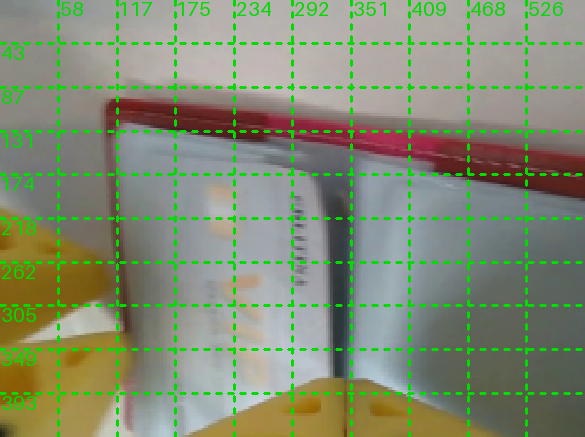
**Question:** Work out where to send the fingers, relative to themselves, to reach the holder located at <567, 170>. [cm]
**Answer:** 3.3 cm right; 4.0 cm up; 0.9 cm forward

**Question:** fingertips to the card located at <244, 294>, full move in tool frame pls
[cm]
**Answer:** 2.3 cm left; 0.1 cm up; 3.1 cm forward

